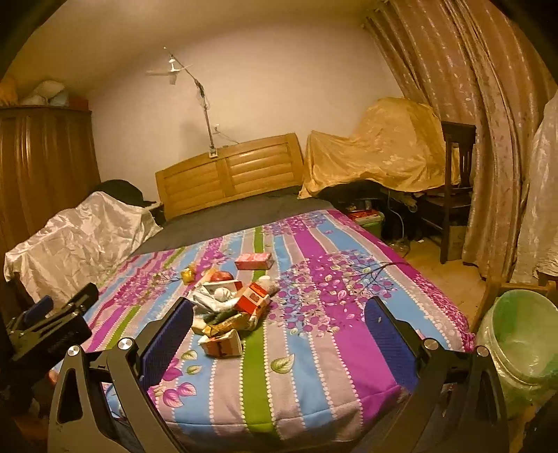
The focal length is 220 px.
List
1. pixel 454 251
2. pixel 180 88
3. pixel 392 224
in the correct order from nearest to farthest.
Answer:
pixel 454 251
pixel 392 224
pixel 180 88

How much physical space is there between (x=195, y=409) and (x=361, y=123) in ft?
7.416

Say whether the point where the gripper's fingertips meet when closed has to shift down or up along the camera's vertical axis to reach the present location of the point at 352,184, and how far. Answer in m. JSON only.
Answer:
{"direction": "up", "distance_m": 0.441}

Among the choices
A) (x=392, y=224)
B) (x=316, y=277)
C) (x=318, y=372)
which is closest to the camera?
(x=318, y=372)

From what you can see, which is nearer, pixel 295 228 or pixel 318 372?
pixel 318 372

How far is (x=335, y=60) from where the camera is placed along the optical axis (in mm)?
1653

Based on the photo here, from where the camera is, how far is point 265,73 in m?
1.702

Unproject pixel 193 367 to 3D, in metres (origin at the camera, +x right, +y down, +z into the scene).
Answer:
(-0.175, 0.267, 0.359)

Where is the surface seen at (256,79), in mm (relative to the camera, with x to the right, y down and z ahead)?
(-222, -1598, 1723)

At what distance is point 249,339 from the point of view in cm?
42.2

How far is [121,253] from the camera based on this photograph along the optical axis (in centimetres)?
138.4

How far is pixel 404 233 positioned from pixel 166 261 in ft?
5.449

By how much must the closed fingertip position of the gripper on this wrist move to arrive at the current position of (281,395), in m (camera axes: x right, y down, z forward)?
(0.005, 0.218, 0.150)

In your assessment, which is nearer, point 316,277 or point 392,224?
point 316,277

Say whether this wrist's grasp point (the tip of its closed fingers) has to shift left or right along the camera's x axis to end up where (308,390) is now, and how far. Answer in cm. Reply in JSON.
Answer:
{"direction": "right", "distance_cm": 4.8}

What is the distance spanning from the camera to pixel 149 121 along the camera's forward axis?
177.9cm

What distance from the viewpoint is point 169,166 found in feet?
6.441

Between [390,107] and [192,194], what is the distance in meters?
2.075

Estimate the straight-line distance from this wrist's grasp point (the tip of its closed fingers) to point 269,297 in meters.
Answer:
0.398

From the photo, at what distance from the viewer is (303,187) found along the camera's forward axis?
1.720 metres

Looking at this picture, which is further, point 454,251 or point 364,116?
point 364,116

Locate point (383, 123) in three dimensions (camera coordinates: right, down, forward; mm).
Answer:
(896, -981, 1485)

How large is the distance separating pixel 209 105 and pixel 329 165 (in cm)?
136.8

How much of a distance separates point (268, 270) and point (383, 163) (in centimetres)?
125.3

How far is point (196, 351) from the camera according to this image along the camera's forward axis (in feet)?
1.339

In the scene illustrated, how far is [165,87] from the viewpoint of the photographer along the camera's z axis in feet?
5.455

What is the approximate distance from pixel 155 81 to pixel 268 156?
164.1 centimetres
